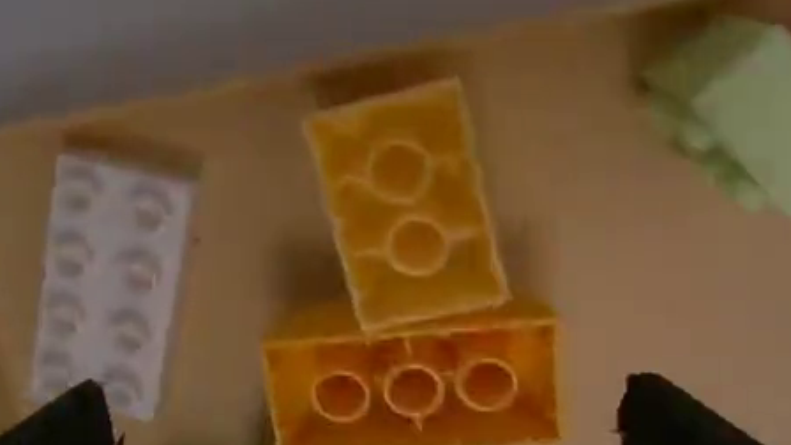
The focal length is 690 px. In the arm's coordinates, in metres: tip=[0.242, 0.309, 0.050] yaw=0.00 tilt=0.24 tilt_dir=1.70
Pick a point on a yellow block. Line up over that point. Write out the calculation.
Yellow block: pixel (408, 211)
Going straight down, the gripper lands at: (377, 278)
Offset right in the picture ≈ 0.006 m
Offset up in the picture ≈ 0.014 m
Picture right, in the arm's axes = (cos(yaw), sin(yaw)) = (cos(0.00), sin(0.00)) = (1.000, 0.000)
Picture up, in the arm's axes = (-sin(yaw), cos(yaw)) = (0.000, 1.000)
Move = offset right × picture right + offset up × picture up = 0.006 × (1.000, 0.000) + 0.014 × (0.000, 1.000) = (0.006, 0.014) m
Goal = tip + move = (0.242, 0.309) + (0.006, 0.014) = (0.248, 0.323) m
Distance to move = √(0.006² + 0.014²) = 0.015 m
Lined up already (within 0.02 m)? 0.015 < 0.02, so yes
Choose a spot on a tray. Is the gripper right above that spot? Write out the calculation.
Tray: pixel (590, 232)
Going straight down, the gripper lands at: (377, 278)
Offset right in the picture ≈ 0.051 m
Offset up in the picture ≈ 0.002 m
Picture right, in the arm's axes = (cos(yaw), sin(yaw)) = (cos(0.00), sin(0.00)) = (1.000, 0.000)
Picture up, in the arm's axes = (-sin(yaw), cos(yaw)) = (0.000, 1.000)
Move = offset right × picture right + offset up × picture up = 0.051 × (1.000, 0.000) + 0.002 × (0.000, 1.000) = (0.051, 0.002) m
Goal = tip + move = (0.242, 0.309) + (0.051, 0.002) = (0.293, 0.311) m
Distance to move = √(0.051² + 0.002²) = 0.051 m
Lined up (within 0.02 m)? 0.051 ≥ 0.02, so no
